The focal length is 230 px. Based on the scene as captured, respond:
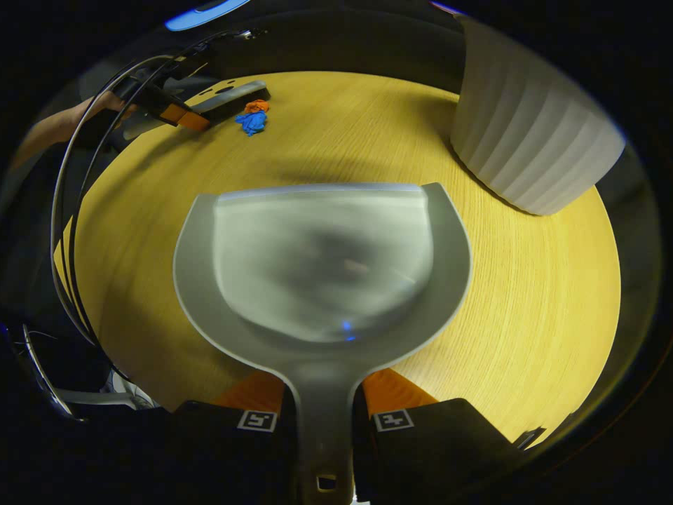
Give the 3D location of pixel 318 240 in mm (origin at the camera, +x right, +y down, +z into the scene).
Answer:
(-13, -10, 162)

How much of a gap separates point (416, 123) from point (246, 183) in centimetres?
23.3

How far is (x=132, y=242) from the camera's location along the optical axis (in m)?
0.181

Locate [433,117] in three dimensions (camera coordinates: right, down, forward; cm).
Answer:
(14.6, -22.5, 25.1)

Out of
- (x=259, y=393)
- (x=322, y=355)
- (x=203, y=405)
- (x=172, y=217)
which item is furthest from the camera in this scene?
(x=172, y=217)

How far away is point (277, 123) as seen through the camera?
24.0 cm

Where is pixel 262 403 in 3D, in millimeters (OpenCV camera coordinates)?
(-33, 79, 77)

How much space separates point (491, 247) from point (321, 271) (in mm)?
156

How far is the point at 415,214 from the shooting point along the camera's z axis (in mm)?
165

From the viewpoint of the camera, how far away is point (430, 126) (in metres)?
0.240

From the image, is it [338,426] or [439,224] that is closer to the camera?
[338,426]

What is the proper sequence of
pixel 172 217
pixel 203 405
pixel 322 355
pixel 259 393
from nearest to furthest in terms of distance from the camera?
pixel 203 405, pixel 259 393, pixel 322 355, pixel 172 217

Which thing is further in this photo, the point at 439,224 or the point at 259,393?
the point at 439,224

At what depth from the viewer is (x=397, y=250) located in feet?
0.521

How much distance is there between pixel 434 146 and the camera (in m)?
0.223

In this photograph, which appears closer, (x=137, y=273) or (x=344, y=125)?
(x=137, y=273)

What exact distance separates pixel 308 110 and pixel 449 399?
39.6 centimetres

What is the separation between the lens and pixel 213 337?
0.343ft

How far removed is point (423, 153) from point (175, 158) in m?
0.322

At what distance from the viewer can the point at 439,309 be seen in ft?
0.403

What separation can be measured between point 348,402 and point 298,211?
0.480 feet

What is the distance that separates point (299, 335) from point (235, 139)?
265mm

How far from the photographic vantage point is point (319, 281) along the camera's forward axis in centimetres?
15.4
